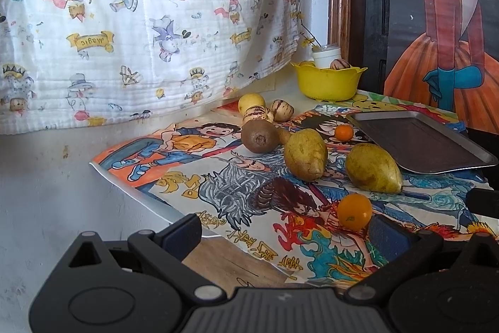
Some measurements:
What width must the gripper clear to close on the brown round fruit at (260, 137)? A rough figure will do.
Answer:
2 inches or so.
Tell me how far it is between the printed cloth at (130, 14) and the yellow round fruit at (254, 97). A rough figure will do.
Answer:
Straight line: 12 inches.
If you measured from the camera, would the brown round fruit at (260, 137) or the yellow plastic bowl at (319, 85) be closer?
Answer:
The brown round fruit is closer.
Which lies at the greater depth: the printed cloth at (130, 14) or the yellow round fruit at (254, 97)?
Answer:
the yellow round fruit
